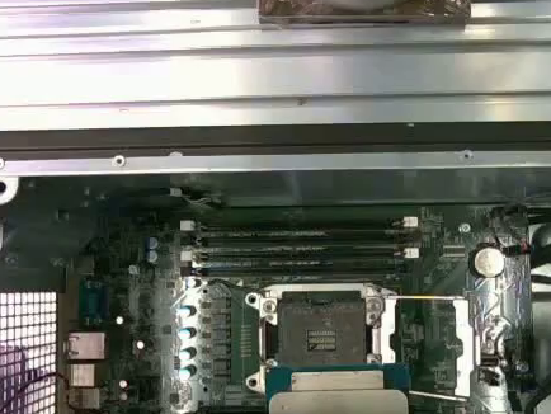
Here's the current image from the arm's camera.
Please compare the surface at 518,248 and the surface at 271,5 and say which is nearer to the camera.
Answer: surface at 518,248
From the viewpoint of this shot, is the surface at 347,78 under 26 centimeters away? Yes or no?
Answer: No
how far away is the surface at 518,248 from the surface at 318,74
Measure in cm. Just the number.
Answer: 19.2
Could you tell me how far apart the surface at 347,78 and the surface at 319,271 really are (cm)? Just the number.
Answer: 14.9
the depth at the surface at 318,74 (cm)? Just the number.
Answer: 38.7
